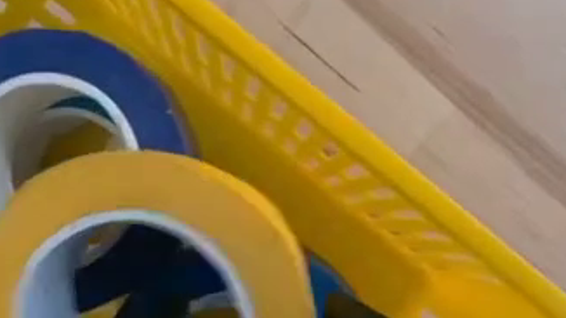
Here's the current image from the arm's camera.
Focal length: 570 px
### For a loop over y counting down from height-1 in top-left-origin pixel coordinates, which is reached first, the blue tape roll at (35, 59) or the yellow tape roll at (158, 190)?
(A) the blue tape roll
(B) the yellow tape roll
B

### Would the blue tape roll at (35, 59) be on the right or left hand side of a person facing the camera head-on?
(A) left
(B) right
B

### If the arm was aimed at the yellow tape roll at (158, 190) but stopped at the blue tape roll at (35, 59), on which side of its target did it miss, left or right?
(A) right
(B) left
B

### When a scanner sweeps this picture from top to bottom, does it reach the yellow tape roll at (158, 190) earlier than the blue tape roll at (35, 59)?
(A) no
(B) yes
A

